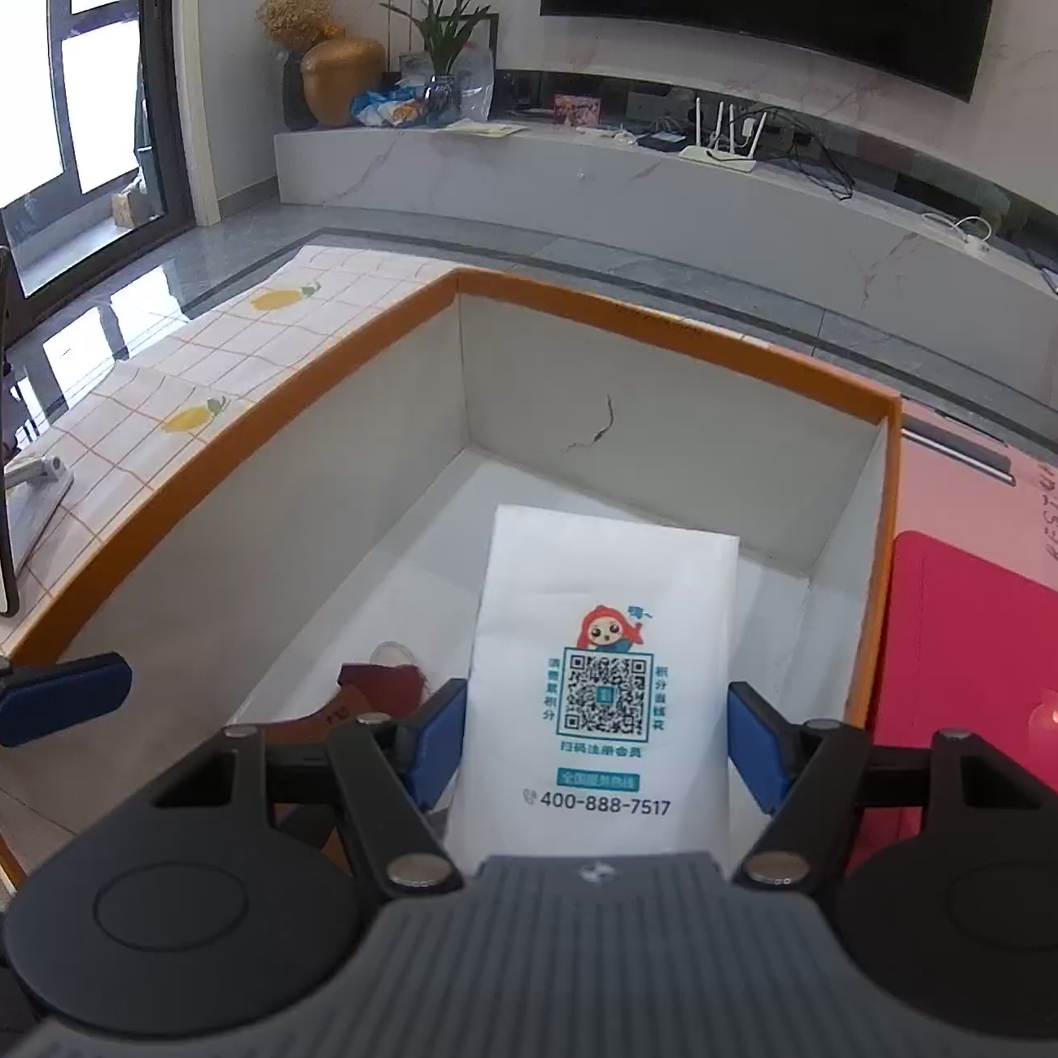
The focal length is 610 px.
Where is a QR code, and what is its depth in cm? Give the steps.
Position in the image: (607, 688)
Endpoints: (561, 691), (649, 698)
Size in the image = sqrt((649 - 561)^2 + (698 - 691)^2) = 88 px
Real size ≈ 1.9 cm
Depth = focal length * real size / size in the image = 610 * 1.9 / 88 = 13.2 cm
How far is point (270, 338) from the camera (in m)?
0.42
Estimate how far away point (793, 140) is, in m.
1.35
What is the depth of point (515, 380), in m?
0.30
